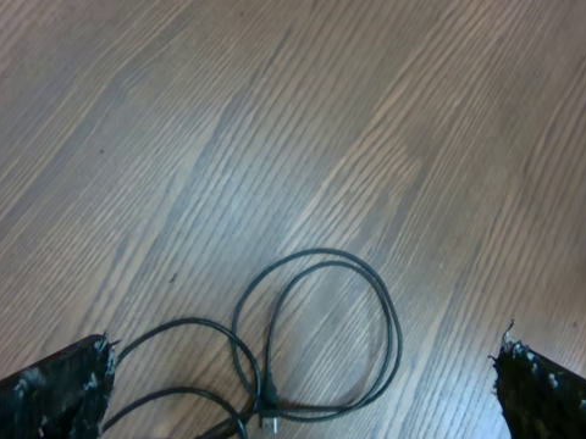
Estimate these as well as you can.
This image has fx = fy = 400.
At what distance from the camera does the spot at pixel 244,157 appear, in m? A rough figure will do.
The camera is 0.38 m from the spot at pixel 244,157.
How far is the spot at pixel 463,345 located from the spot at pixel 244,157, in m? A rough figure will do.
Somewhere around 0.28 m.
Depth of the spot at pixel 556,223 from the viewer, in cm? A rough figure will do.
Maybe 40 cm.
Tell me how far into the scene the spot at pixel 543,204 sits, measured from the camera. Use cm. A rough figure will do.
The depth is 40 cm.
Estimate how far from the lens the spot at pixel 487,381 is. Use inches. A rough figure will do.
15 in or so.
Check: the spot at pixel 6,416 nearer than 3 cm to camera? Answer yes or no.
No
